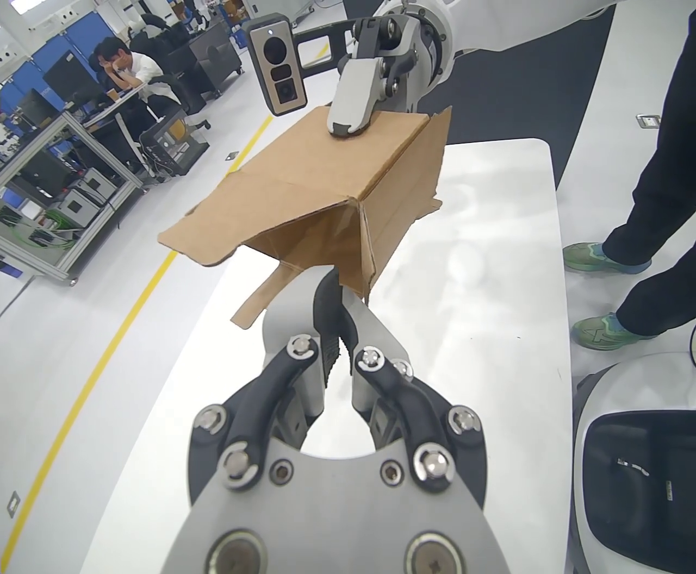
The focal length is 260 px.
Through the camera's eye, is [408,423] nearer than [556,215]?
Yes

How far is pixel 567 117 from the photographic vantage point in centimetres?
76.7

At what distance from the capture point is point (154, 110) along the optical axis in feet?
7.589

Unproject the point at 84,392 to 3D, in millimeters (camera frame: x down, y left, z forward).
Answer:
(616, 1532, 1455)

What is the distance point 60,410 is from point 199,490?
7.517 ft

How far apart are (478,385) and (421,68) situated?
32.3 cm

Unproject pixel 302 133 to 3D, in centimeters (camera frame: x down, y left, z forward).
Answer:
(-9.2, 2.2, 15.1)

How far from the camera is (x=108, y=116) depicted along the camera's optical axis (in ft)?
6.895

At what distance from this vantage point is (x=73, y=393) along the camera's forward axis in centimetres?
148.4

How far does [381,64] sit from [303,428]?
7.40 inches

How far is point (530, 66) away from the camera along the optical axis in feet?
2.221

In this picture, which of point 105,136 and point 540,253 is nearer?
point 540,253

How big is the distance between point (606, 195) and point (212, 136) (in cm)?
331.2

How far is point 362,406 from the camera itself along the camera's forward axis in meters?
0.086

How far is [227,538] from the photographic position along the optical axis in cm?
4.8

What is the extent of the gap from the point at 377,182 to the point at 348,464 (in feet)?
0.359

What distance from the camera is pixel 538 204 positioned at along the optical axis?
396mm

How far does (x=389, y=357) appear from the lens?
86 millimetres

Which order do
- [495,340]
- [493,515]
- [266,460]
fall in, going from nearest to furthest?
[266,460] < [493,515] < [495,340]

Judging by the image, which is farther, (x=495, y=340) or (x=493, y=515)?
(x=495, y=340)

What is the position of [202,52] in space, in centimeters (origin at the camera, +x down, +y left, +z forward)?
(-296.6, 171.6, 304.1)

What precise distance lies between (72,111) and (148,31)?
1701 millimetres

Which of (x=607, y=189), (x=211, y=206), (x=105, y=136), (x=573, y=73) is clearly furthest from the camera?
(x=105, y=136)
